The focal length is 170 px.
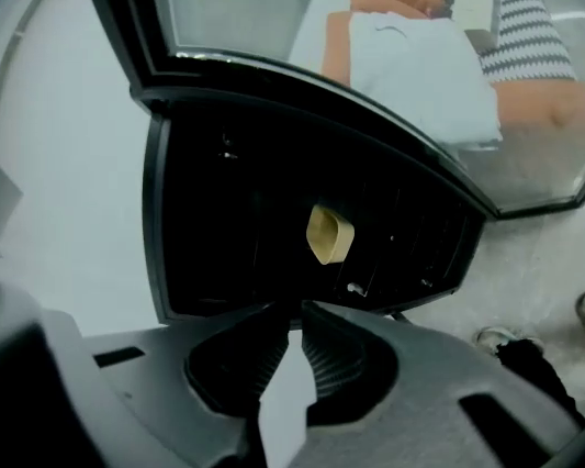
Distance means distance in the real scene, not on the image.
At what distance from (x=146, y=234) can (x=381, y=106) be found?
1.183ft

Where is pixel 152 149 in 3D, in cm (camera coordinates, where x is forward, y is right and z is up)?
(16.2, -18.5, 10.6)

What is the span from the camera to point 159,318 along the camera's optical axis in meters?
0.24

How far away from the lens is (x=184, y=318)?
24.8cm

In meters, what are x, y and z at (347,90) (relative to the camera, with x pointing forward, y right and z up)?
(0.137, 0.060, 0.154)

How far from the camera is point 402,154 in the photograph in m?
0.19

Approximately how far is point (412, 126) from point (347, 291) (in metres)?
0.38

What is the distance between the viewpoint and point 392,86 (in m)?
0.21

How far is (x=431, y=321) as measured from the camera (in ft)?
2.16

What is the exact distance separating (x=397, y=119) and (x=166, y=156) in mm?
304

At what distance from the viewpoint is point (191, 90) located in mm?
112

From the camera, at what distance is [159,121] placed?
0.492 feet

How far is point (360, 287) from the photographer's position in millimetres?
425

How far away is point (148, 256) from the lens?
8.14 inches

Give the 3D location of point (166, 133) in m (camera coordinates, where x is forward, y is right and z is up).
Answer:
(0.159, -0.163, 0.125)
